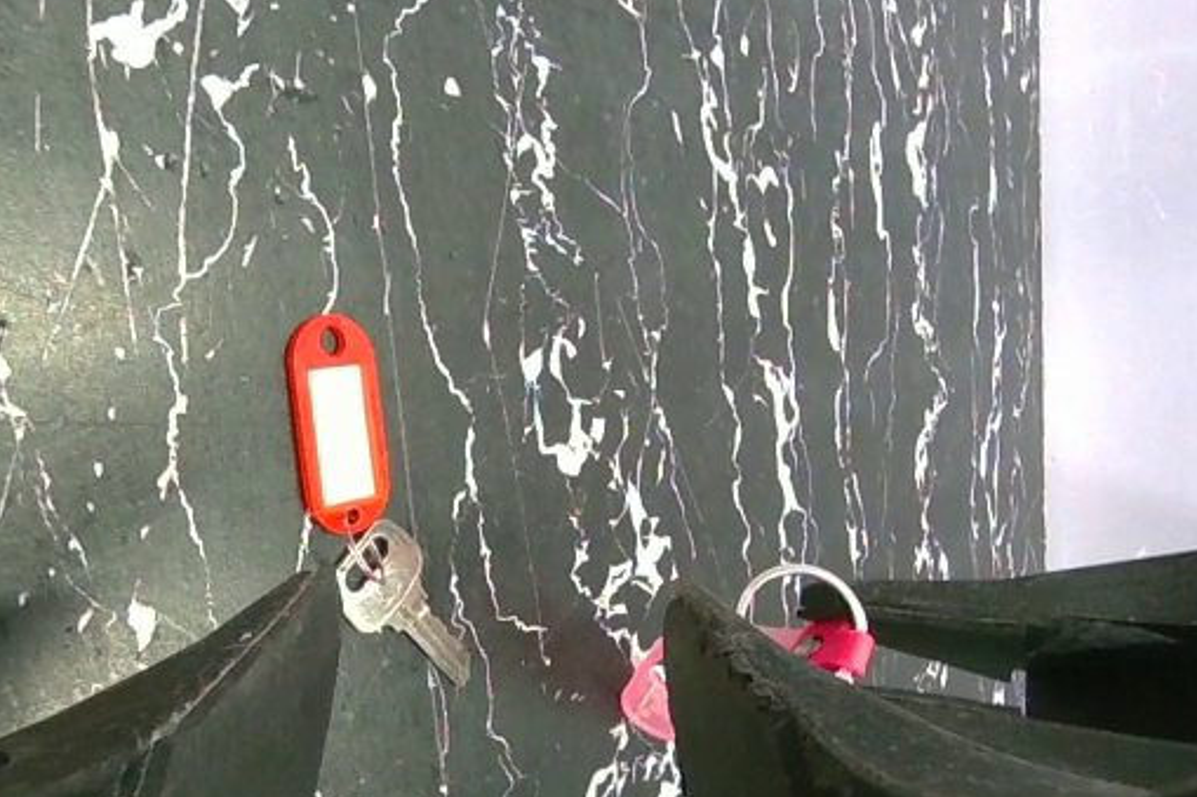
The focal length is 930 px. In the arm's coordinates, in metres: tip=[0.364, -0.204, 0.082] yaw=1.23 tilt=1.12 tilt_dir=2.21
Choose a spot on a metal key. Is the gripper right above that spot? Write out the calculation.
Metal key: at (391, 600)
Going straight down, the gripper lands at: (260, 559)
Gap right in the picture ≈ 0.035 m
Gap up in the picture ≈ -0.013 m
Picture right, in the arm's axes = (cos(yaw), sin(yaw)) = (cos(1.23), sin(1.23)) = (0.334, 0.942)
Picture up, in the arm's axes = (-sin(yaw), cos(yaw)) = (-0.942, 0.334)
Move = gap right × picture right + gap up × picture up = 0.035 × (0.334, 0.942) + (-0.013) × (-0.942, 0.334) = (0.024, 0.029) m
New position = tip + move = (0.364, -0.204) + (0.024, 0.029) = (0.388, -0.175) m
Length of the move = √(0.024² + 0.029²) = 0.038 m
Lined up (within 0.02 m)? 0.038 ≥ 0.02, so no
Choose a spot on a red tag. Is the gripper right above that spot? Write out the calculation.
Red tag: at (332, 363)
Going straight down, the gripper lands at: (260, 559)
Gap right in the picture ≈ 0.017 m
Gap up in the picture ≈ 0.042 m
Picture right, in the arm's axes = (cos(yaw), sin(yaw)) = (cos(1.23), sin(1.23)) = (0.334, 0.942)
Picture up, in the arm's axes = (-sin(yaw), cos(yaw)) = (-0.942, 0.334)
Move = gap right × picture right + gap up × picture up = 0.017 × (0.334, 0.942) + 0.042 × (-0.942, 0.334) = (-0.034, 0.030) m
New position = tip + move = (0.364, -0.204) + (-0.034, 0.030) = (0.330, -0.174) m
Length of the move = √((-0.034)² + 0.030²) = 0.045 m
Lined up (within 0.02 m)? 0.045 ≥ 0.02, so no
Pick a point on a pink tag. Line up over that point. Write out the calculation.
Pink tag: at (836, 647)
Going straight down, the gripper lands at: (260, 559)
Gap right in the picture ≈ 0.099 m
Gap up in the picture ≈ -0.023 m
Picture right, in the arm's axes = (cos(yaw), sin(yaw)) = (cos(1.23), sin(1.23)) = (0.334, 0.942)
Picture up, in the arm's axes = (-sin(yaw), cos(yaw)) = (-0.942, 0.334)
Move = gap right × picture right + gap up × picture up = 0.099 × (0.334, 0.942) + (-0.023) × (-0.942, 0.334) = (0.055, 0.086) m
New position = tip + move = (0.364, -0.204) + (0.055, 0.086) = (0.419, -0.118) m
Length of the move = √(0.055² + 0.086²) = 0.102 m
Lined up before moving (within 0.02 m)? 0.102 ≥ 0.02, so no
